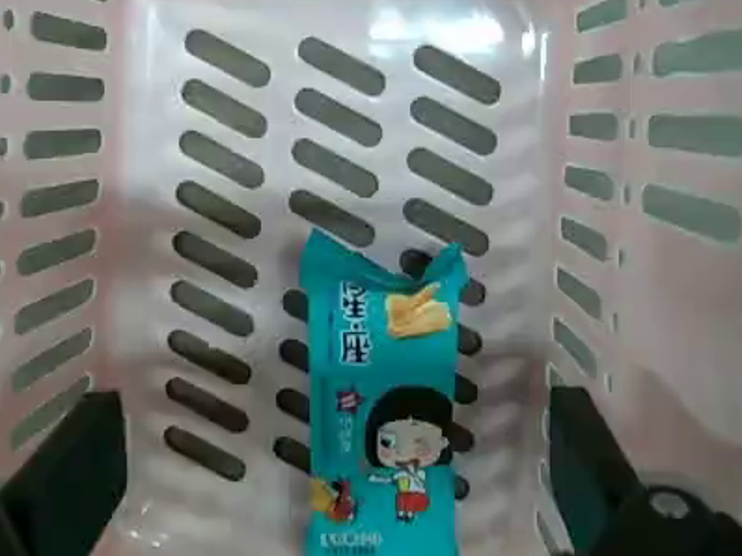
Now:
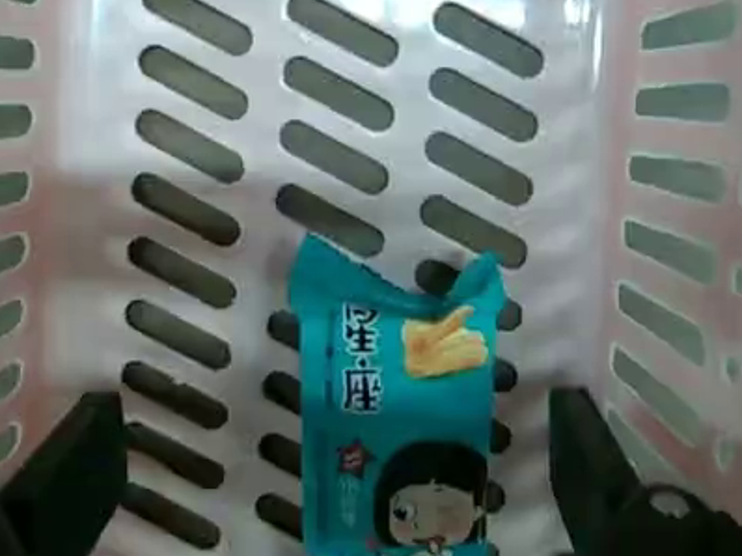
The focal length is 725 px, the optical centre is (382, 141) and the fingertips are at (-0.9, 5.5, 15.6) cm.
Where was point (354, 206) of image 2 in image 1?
[351, 206]
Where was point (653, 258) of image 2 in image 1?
[576, 245]
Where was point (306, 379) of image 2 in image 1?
[313, 342]
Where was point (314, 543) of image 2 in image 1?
[319, 466]
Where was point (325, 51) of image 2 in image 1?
[327, 83]
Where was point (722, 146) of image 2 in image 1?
[612, 160]
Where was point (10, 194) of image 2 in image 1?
[87, 197]
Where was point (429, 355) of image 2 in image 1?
[406, 320]
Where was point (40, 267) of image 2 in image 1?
[106, 253]
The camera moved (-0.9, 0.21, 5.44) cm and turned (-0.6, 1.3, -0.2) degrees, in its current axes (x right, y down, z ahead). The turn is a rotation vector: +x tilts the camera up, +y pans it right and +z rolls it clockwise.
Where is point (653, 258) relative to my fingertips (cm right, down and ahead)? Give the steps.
Same point in image 1: (576, 245)
Lens distortion: small
Corrected for the turn = (576, 245) rotated by (0.6, -1.3, 0.2) degrees = (558, 237)
Parallax in x = 558 - 653 = -95 px
Pixels from centre = 558 - 382 = 176 px
Depth = (focal length · move right - pixels from centre · move ahead) / parallax = (725 · (-0.9) - 176 · 5.44) / (-95) = (-652.5 - 957.44) / (-95) = -1609.94 / (-95) = 16.9 cm
Right of the camera = (x - centre x) · depth / focal length = (653 - 382) · 16.9 / 725 = 6.3 cm
Down from the camera = (y - centre y) · depth / focal length = (258 - 141) · 16.9 / 725 = 2.7 cm
From the fingertips = (right, down, depth) - fingertips = (6.3, 2.7, 16.9) - (-0.9, 5.5, 15.6) = (7.2, -2.8, 1.3) cm
If I closed now, would that point be between the fingertips? no
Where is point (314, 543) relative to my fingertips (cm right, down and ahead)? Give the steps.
Same point in image 1: (319, 466)
Lens distortion: small
Corrected for the turn = (319, 466) rotated by (0.6, -1.3, 0.2) degrees = (302, 457)
Parallax in y = 457 - 543 = -86 px
Pixels from centre = 457 - 141 = 316 px
Depth = (focal length · move down - pixels from centre · move ahead) / parallax = (725 · 0.21 - 316 · 5.44) / (-86) = (152.25 - 1719.04) / (-86) = -1566.79 / (-86) = 18.2 cm
Right of the camera ≈ -1.7 cm
Down from the camera ≈ 10.2 cm
From the fingertips = (right, down, depth) - fingertips = (-1.7, 10.2, 18.2) - (-0.9, 5.5, 15.6) = (-0.8, 4.7, 2.6) cm
If I closed now, would that point be between the fingertips? no
